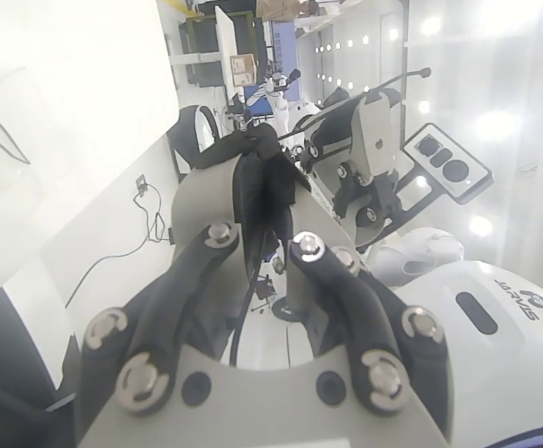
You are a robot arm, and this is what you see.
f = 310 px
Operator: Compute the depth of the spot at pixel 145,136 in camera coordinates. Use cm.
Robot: approx. 53.4 centimeters
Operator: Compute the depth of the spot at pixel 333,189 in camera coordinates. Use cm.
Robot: approx. 22.2 centimeters
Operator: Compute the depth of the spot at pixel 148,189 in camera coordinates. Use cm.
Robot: approx. 209.8 centimeters
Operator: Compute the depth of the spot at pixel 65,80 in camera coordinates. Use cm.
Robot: approx. 33.2 centimeters
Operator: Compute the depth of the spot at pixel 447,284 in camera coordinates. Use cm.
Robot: approx. 51.1 centimeters
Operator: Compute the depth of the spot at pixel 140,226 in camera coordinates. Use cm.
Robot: approx. 195.7 centimeters
